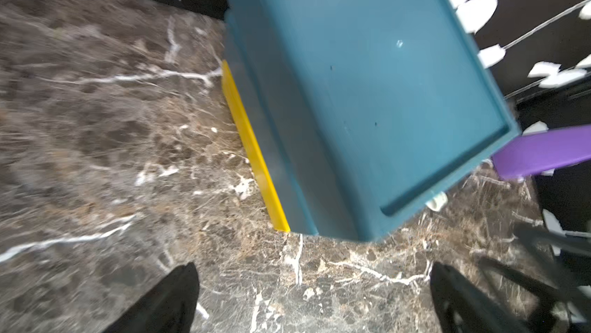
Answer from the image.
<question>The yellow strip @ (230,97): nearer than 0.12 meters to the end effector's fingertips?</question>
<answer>no</answer>
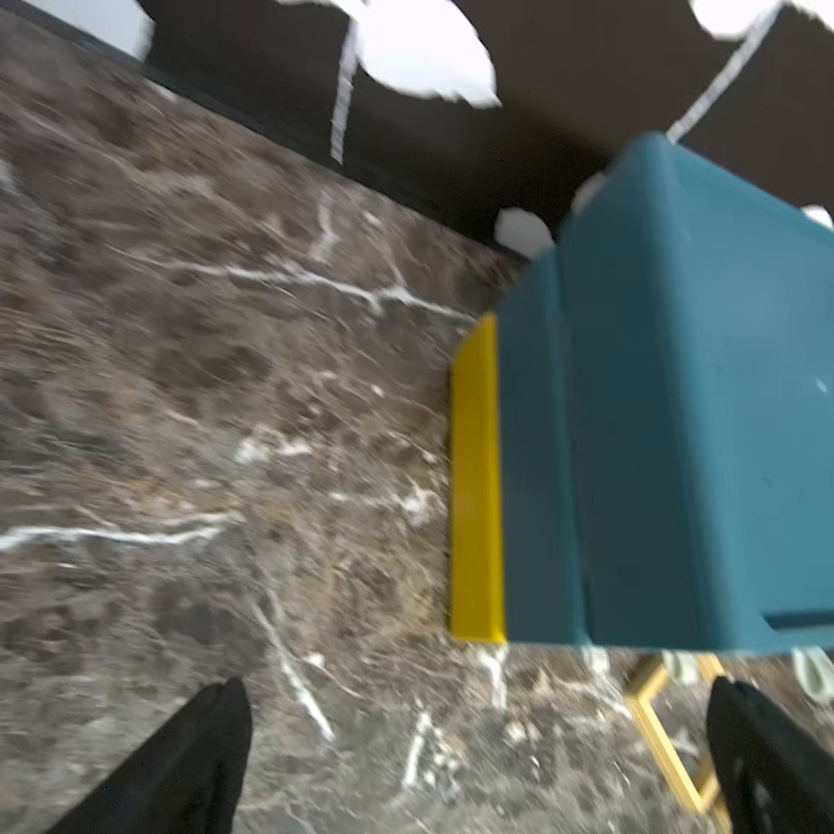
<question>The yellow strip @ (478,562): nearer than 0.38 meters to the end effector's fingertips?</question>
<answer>yes</answer>
